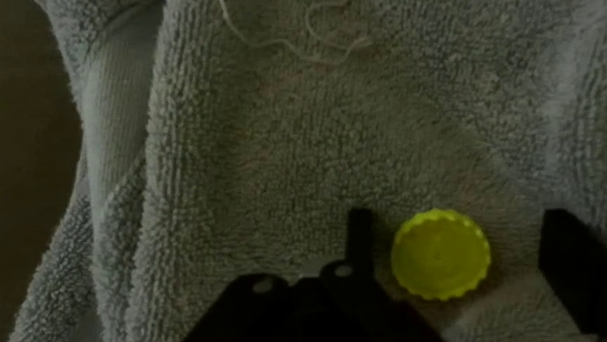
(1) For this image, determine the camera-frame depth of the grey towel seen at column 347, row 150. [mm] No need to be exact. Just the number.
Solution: 161
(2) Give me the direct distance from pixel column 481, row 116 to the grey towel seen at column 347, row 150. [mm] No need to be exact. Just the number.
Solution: 42
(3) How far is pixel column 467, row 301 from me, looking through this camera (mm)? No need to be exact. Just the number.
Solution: 156
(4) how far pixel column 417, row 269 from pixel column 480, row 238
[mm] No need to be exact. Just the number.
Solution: 21
